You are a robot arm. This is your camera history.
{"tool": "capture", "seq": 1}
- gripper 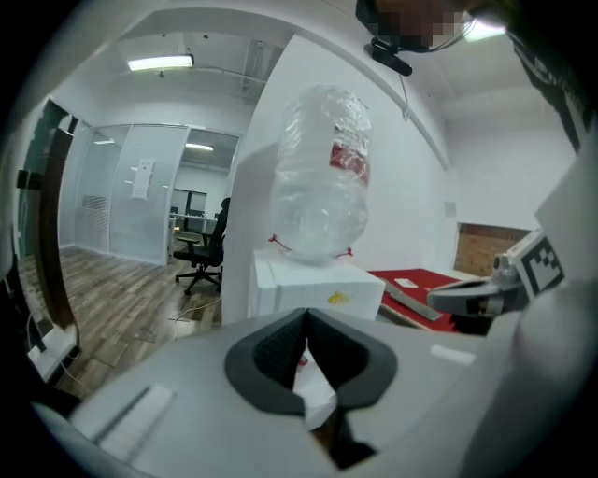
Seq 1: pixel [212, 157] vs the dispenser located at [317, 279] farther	pixel [212, 157]
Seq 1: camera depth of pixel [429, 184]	1054 mm
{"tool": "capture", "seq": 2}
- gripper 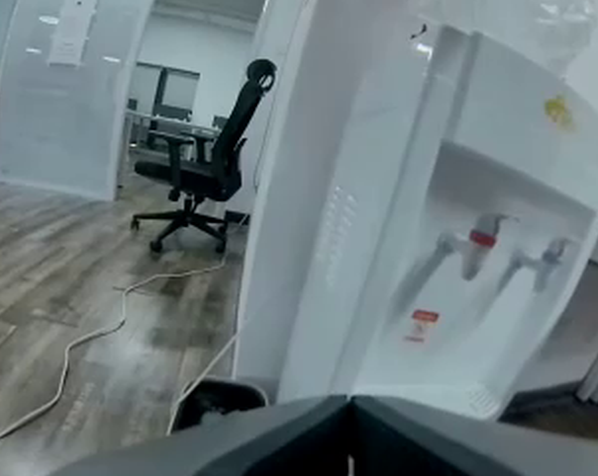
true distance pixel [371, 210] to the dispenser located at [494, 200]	133 mm
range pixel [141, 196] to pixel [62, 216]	900 mm
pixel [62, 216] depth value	1752 mm
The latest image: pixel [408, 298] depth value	302 mm
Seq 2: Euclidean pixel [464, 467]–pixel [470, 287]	299 mm
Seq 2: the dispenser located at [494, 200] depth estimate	270 mm
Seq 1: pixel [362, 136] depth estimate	265 mm
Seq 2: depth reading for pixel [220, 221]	2072 mm
